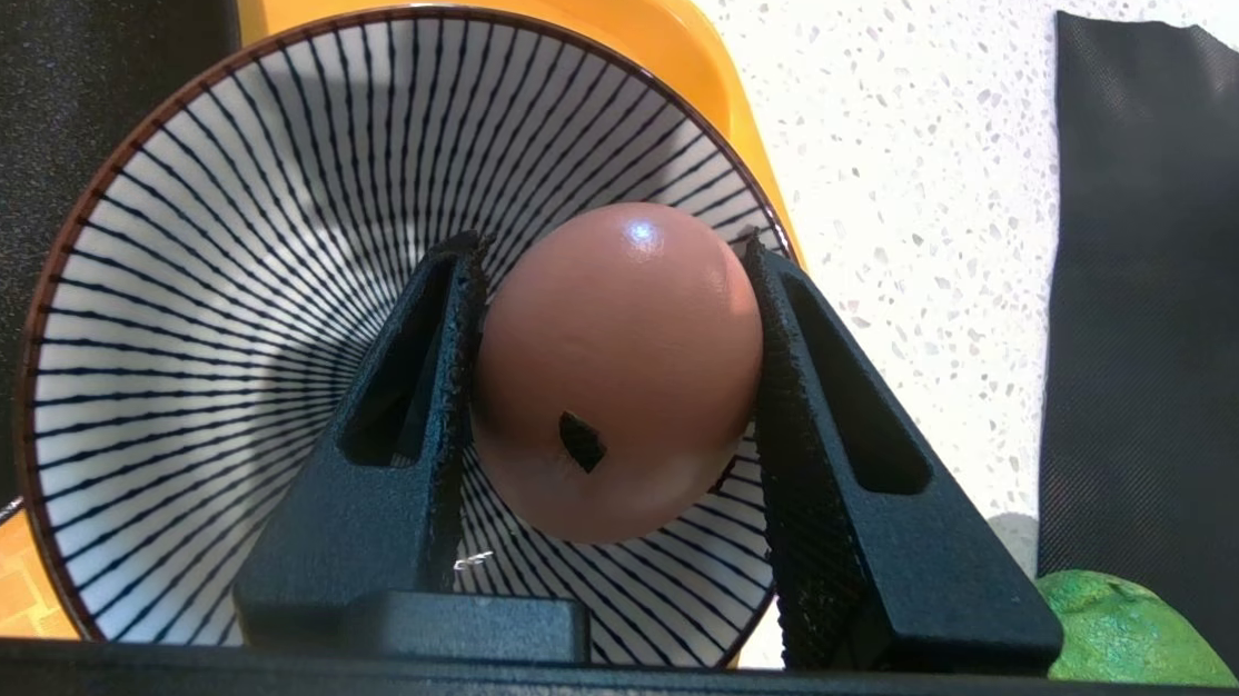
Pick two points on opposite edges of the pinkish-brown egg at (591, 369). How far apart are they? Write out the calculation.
Physical size ≈ 3.9 cm
Edges: (478, 349), (754, 399)
Size in the image = √((754 - 478)² + (399 - 349)²) = 280 px
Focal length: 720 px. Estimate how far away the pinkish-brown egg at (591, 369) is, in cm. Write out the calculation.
Distance from the camera = focal length · physical size / size in the image = 720 · 3.9 / 280 = 10.0 cm
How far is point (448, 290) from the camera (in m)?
0.10
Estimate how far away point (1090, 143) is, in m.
0.24
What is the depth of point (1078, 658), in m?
0.16
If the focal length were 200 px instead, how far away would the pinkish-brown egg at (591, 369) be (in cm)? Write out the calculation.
Distance from the camera = focal length · physical size / size in the image = 200 · 3.9 / 280 = 2.8 cm
